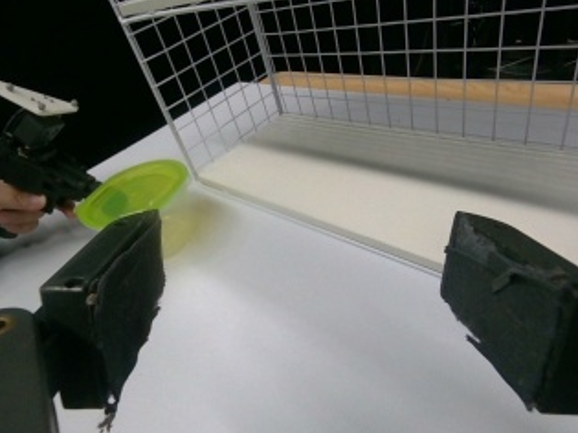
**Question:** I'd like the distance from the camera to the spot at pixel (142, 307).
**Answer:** I'd estimate 8.1 centimeters.

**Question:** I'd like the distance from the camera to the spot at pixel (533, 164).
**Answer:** I'd estimate 32.5 centimeters.

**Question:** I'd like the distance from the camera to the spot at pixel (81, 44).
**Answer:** I'd estimate 97.0 centimeters.

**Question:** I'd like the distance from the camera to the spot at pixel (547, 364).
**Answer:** I'd estimate 6.9 centimeters.

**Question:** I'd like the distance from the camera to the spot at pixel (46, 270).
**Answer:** I'd estimate 39.9 centimeters.

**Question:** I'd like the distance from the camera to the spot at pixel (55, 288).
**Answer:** I'd estimate 6.1 centimeters.

